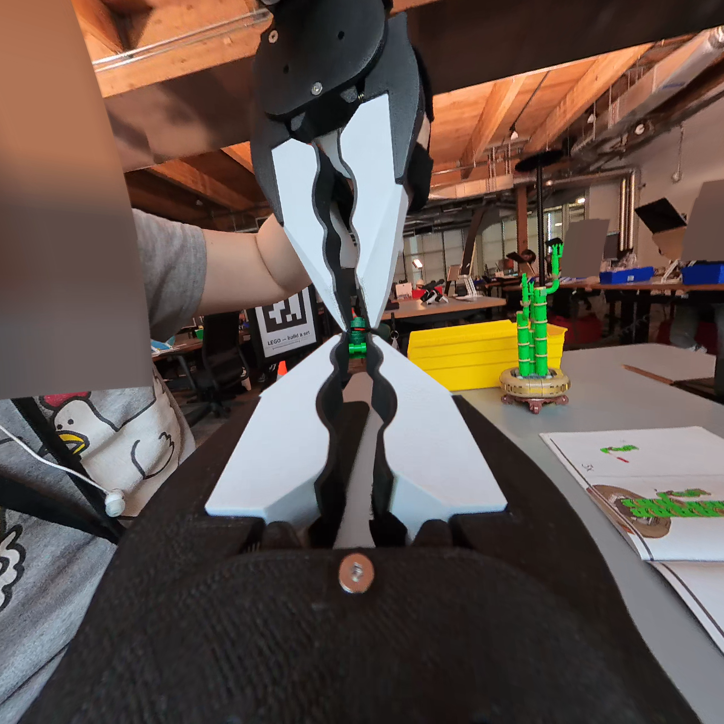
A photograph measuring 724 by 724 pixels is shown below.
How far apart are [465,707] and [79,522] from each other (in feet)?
0.955

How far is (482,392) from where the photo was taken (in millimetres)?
586

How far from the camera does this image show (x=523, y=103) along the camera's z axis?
186.31 inches

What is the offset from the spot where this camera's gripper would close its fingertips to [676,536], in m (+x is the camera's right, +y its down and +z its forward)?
(0.235, 0.143, 0.072)

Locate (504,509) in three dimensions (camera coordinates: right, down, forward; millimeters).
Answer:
(30, 31, 64)

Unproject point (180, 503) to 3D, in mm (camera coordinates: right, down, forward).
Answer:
(-39, 30, 65)

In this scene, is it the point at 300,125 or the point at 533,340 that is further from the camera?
the point at 533,340

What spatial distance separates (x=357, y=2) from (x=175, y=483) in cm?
20.2

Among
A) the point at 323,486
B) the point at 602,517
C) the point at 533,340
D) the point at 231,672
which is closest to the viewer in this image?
the point at 231,672

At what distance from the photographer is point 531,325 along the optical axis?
48.3 cm

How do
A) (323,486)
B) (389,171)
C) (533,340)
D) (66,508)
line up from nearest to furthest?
1. (323,486)
2. (389,171)
3. (66,508)
4. (533,340)

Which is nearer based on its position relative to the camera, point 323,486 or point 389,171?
point 323,486

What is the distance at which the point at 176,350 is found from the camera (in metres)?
2.444

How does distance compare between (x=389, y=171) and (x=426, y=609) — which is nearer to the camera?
(x=426, y=609)

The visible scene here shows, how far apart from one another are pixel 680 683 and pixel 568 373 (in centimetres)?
54.5

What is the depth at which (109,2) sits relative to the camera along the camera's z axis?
7.703 feet

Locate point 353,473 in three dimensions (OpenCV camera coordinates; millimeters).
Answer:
(-11, 139, 380)

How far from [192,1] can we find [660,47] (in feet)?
17.960

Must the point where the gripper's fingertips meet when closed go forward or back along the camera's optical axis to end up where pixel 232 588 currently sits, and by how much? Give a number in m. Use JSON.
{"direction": "back", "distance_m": 0.105}

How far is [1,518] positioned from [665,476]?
0.533m

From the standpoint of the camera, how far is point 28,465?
20.9 cm

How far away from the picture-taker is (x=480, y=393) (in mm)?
581

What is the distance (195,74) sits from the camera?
8.492 ft

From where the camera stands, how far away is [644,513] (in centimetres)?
25.1

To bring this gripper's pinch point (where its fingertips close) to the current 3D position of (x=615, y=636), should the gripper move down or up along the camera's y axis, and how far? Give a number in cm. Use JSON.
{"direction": "down", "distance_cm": 5.5}

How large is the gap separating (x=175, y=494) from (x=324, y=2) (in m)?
0.210

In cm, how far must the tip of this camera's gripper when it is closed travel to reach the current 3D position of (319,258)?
4.2
